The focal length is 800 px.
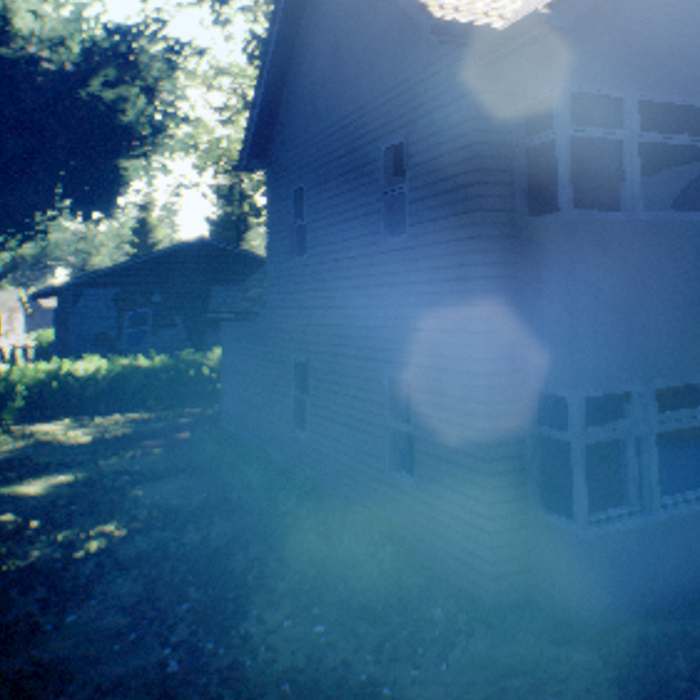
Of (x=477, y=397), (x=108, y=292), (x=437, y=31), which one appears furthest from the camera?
(x=108, y=292)

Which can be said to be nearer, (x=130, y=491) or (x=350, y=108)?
(x=350, y=108)

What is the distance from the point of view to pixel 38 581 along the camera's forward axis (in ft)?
41.3

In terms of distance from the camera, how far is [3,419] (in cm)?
3084

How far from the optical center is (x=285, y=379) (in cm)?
1794

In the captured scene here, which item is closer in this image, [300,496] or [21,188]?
[300,496]

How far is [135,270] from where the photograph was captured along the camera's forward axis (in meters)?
36.6

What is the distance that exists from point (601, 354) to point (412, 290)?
11.2ft

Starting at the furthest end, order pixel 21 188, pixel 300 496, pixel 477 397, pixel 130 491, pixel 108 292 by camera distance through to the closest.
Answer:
pixel 21 188 → pixel 108 292 → pixel 130 491 → pixel 300 496 → pixel 477 397

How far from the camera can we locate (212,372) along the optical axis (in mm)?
32674

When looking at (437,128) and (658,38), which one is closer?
(658,38)

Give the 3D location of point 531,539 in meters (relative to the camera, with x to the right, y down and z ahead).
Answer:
(2.25, 2.22, 9.96)

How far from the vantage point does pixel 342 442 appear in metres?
14.6

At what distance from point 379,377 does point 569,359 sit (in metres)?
4.42

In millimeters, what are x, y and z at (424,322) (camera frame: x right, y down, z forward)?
(1085, -417, 11217)

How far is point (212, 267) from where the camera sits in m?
37.6

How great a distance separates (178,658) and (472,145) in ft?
21.2

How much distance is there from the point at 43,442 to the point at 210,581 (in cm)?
1484

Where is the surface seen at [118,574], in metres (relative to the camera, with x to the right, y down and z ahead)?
(-3.03, 2.93, 12.64)

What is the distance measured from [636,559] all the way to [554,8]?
244 inches

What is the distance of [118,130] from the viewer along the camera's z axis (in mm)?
36215

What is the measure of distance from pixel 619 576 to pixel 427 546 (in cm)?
308

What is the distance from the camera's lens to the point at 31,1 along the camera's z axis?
36225 millimetres
